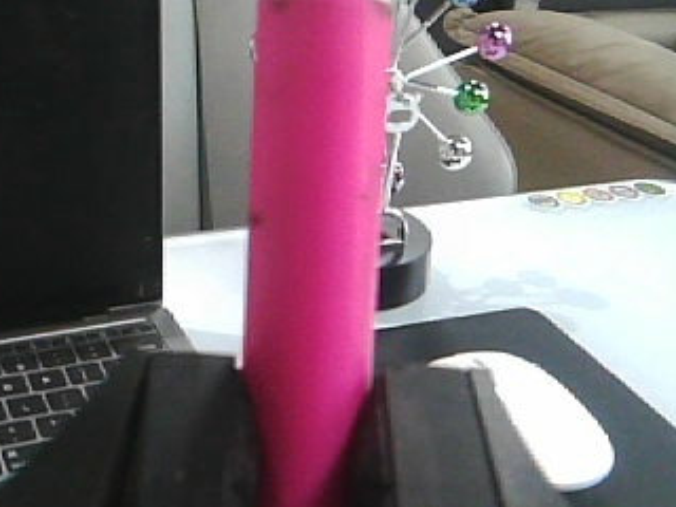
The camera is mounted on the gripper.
Does point <609, 32> lie beyond 150in of the camera? Answer in JSON.
Answer: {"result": false}
Point <45, 455> and point <609, 32>: distance? [inches] Answer in JSON.
Answer: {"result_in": 61.6}
Estimate depth: point <214, 51>. [inches] Answer in JSON.
Answer: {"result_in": 34.4}
What's the camera's distance to point <159, 324>? [inches] Answer in JSON.
Answer: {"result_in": 22.7}
